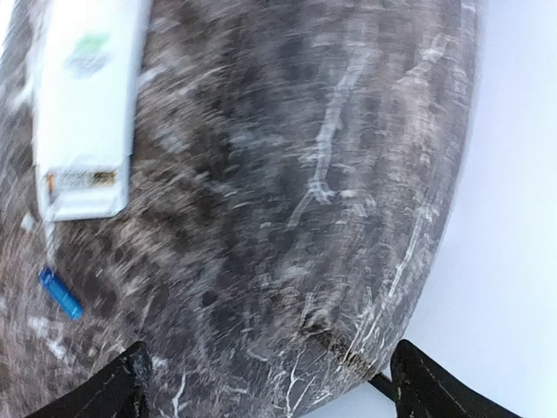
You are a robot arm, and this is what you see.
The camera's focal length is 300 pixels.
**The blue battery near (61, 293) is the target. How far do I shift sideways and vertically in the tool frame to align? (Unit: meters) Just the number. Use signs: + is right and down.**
-0.142, 0.034

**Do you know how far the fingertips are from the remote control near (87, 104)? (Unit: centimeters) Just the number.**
15.3

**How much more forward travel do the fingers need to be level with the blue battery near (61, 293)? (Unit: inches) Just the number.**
2.4

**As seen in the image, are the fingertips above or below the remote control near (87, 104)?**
below

